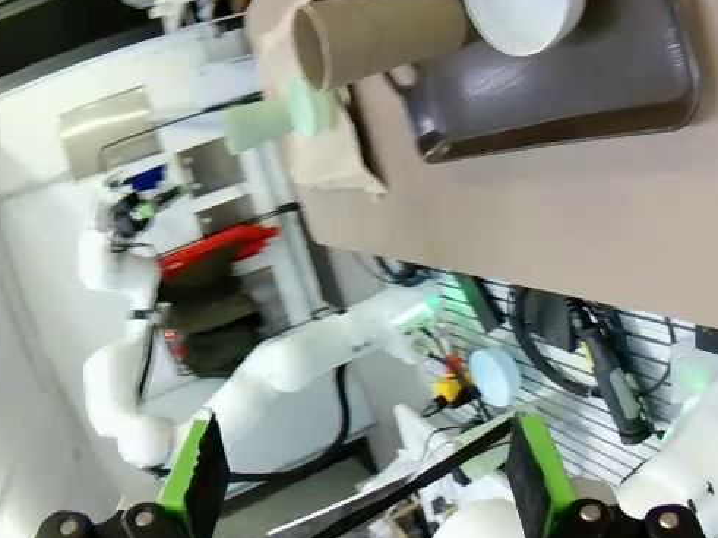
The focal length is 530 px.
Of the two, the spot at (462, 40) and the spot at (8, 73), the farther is the spot at (8, 73).
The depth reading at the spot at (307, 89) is 82.5 cm.
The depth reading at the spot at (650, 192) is 38.0 cm.
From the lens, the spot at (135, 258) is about 109.4 cm away.
